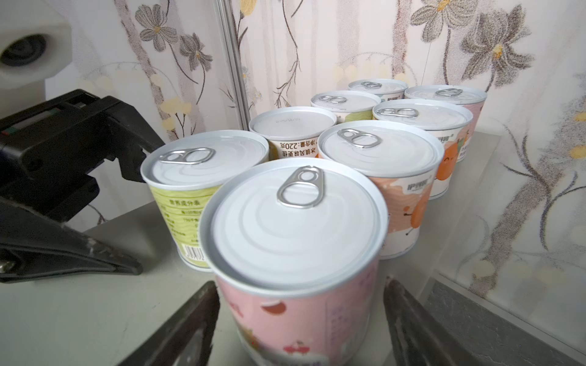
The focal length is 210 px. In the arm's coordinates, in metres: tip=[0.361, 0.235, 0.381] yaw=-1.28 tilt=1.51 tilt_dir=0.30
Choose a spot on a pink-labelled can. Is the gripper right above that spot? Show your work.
Pink-labelled can: at (294, 223)
Spot straight below the gripper: (298, 293)
Offset right in the picture ~ 0.000 m
Offset up in the picture ~ 0.006 m
Picture right, in the arm's axes = (cos(yaw), sin(yaw)) = (cos(-1.28), sin(-1.28)) = (0.287, -0.958)
Picture up, in the arm's axes = (-sin(yaw), cos(yaw)) = (0.958, 0.287)
Move = offset right * picture right + offset up * picture up = 0.000 * (0.287, -0.958) + 0.006 * (0.958, 0.287) = (0.006, 0.002) m
New position = tip + move = (0.361, 0.235) + (0.006, 0.002) = (0.367, 0.237) m
Length of the move = sqrt(0.006**2 + 0.002**2) = 0.006 m
Lined up (within 0.02 m)? 0.006 < 0.02, so yes
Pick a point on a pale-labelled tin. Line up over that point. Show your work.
Pale-labelled tin: at (186, 169)
Spot straight below the gripper: (298, 293)
Offset right in the picture ~ -0.065 m
Offset up in the picture ~ 0.052 m
Picture right, in the arm's axes = (cos(yaw), sin(yaw)) = (cos(-1.28), sin(-1.28)) = (0.287, -0.958)
Picture up, in the arm's axes = (-sin(yaw), cos(yaw)) = (0.958, 0.287)
Move = offset right * picture right + offset up * picture up = -0.065 * (0.287, -0.958) + 0.052 * (0.958, 0.287) = (0.031, 0.077) m
New position = tip + move = (0.361, 0.235) + (0.031, 0.077) = (0.392, 0.312) m
Length of the move = sqrt(0.031**2 + 0.077**2) = 0.083 m
Lined up before the move (within 0.02 m)? 0.083 >= 0.02, so no
